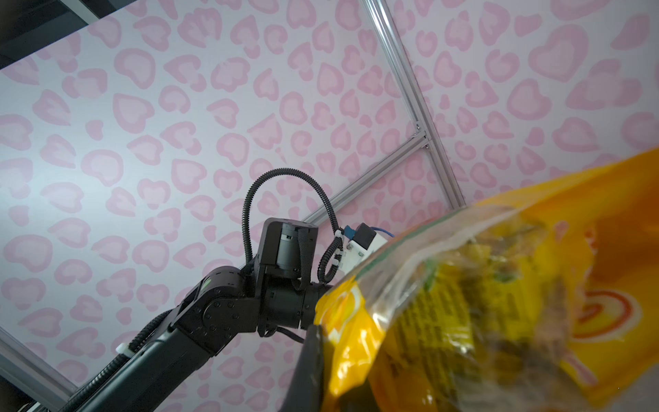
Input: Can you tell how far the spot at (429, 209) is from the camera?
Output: 71.9 centimeters
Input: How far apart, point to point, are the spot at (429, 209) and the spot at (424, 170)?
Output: 11.5 centimeters
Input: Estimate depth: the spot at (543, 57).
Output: 37.6 centimeters
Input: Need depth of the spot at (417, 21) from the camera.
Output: 52.1 centimeters
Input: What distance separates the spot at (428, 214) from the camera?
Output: 72.0 centimeters
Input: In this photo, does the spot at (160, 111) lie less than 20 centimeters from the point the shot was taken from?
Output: no
